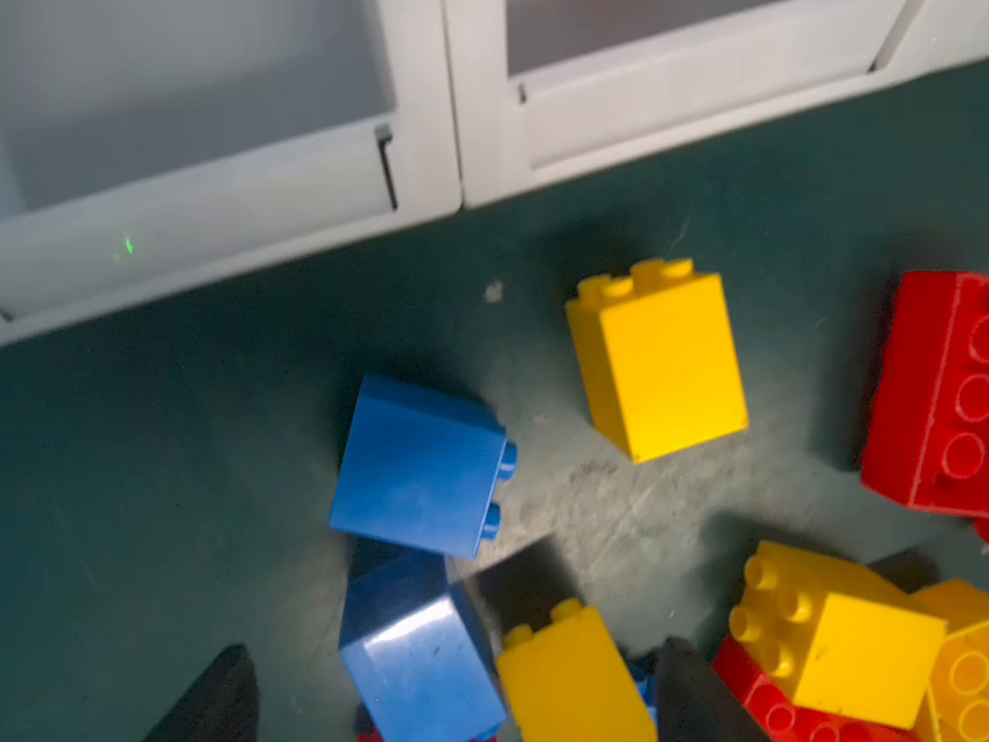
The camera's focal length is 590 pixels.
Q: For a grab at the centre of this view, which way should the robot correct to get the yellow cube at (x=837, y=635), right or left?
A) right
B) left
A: A
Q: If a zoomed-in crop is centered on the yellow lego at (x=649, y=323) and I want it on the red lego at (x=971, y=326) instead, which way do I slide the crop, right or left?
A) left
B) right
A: B
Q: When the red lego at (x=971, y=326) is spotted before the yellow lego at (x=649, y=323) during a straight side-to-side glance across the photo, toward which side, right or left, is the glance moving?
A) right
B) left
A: B
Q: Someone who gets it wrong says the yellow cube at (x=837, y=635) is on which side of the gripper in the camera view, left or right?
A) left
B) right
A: A
